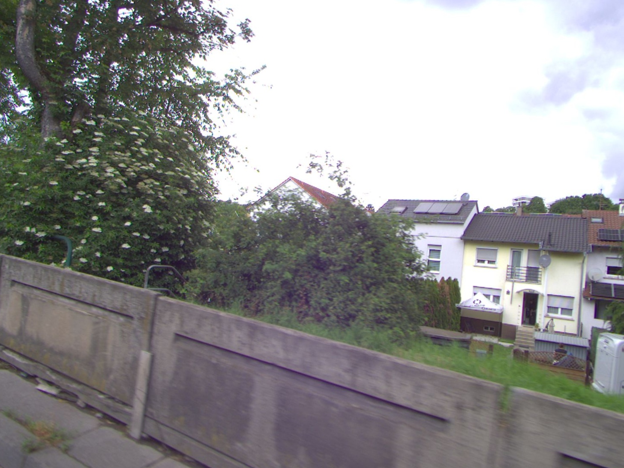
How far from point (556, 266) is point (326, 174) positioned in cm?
2627

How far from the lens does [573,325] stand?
26.4 meters

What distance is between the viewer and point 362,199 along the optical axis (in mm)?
6506

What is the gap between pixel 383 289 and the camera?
718 cm

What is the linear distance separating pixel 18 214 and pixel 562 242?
29.4m

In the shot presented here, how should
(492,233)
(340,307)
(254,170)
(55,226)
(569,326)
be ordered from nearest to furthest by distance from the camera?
(340,307) < (55,226) < (254,170) < (569,326) < (492,233)

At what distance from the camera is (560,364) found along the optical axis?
14.9 metres

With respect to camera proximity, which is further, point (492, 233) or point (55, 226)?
point (492, 233)

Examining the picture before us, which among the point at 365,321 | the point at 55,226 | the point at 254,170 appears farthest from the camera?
the point at 254,170

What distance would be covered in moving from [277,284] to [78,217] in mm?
4956

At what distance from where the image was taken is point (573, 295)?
26.6 meters

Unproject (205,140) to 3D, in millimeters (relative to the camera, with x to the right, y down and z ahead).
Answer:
(-3695, -3115, 14939)

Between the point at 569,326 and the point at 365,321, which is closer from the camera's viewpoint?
the point at 365,321

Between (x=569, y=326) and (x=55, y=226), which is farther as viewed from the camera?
(x=569, y=326)

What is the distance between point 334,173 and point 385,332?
9.41 feet

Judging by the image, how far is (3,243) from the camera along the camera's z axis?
26.9 ft

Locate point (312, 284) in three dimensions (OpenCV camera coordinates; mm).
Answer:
(11, 738, 6407)

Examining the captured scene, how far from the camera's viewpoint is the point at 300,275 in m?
6.43

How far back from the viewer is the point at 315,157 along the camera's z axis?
278 inches

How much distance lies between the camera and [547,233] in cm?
2920

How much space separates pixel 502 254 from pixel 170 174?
87.8 feet

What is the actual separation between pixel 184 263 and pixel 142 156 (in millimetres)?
2742

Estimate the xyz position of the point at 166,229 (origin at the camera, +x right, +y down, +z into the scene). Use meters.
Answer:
(-2.96, -0.09, 8.72)
